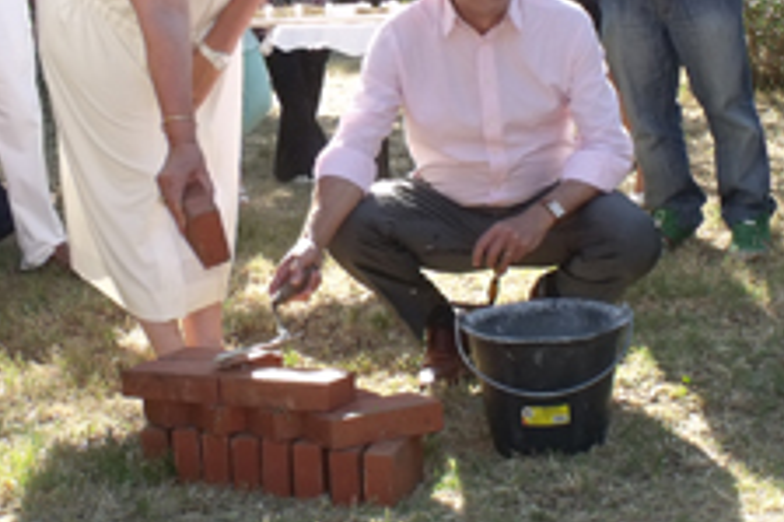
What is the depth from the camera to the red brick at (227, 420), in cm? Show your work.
Opposite edges: (200, 416), (248, 420)
True span across the view: about 11.2 cm
Apparent span = sqrt((248 - 200)^2 + (420 - 416)^2) = 48 px
Focal length: about 1570 px
Depth = focal length * true span / apparent span = 1570 * 11.2 / 48 = 366.3 cm
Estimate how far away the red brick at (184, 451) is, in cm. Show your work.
Opposite edges: (185, 428), (186, 481)
True span across the view: about 12.5 cm
Apparent span = sqrt((186 - 185)^2 + (481 - 428)^2) = 53 px
Depth = focal length * true span / apparent span = 1570 * 12.5 / 53 = 370.3 cm
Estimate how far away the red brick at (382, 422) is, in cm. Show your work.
Opposite edges: (304, 427), (442, 404)
True span across the view: about 31.2 cm
Apparent span = sqrt((442 - 304)^2 + (427 - 404)^2) = 140 px
Depth = focal length * true span / apparent span = 1570 * 31.2 / 140 = 349.9 cm
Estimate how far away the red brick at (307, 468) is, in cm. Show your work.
Opposite edges: (305, 439), (306, 498)
True span across the view: about 13.2 cm
Apparent span = sqrt((306 - 305)^2 + (498 - 439)^2) = 59 px
Depth = focal length * true span / apparent span = 1570 * 13.2 / 59 = 351.3 cm
